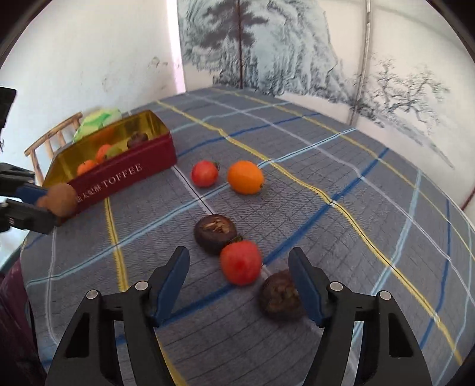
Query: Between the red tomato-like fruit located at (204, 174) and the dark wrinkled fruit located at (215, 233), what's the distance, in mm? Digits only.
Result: 79
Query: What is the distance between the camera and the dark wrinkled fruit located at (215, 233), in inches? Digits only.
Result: 6.0
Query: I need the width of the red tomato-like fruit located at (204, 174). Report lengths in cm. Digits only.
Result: 3.3
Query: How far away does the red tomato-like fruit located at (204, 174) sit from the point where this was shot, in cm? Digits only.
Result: 20.2
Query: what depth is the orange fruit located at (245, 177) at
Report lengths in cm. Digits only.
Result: 19.1
